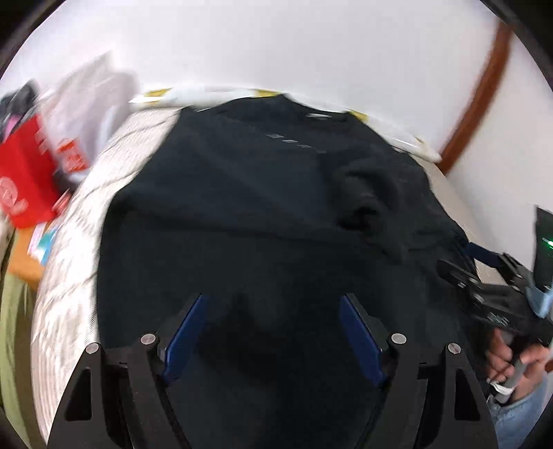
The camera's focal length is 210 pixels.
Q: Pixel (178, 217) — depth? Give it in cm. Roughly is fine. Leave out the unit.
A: 19
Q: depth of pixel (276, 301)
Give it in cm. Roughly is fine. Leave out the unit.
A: 18
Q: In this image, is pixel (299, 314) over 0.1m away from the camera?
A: yes
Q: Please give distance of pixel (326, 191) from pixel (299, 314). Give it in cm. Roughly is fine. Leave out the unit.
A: 16
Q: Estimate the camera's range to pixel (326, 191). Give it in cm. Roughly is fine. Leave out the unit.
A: 26
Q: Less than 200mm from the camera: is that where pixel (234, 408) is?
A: yes
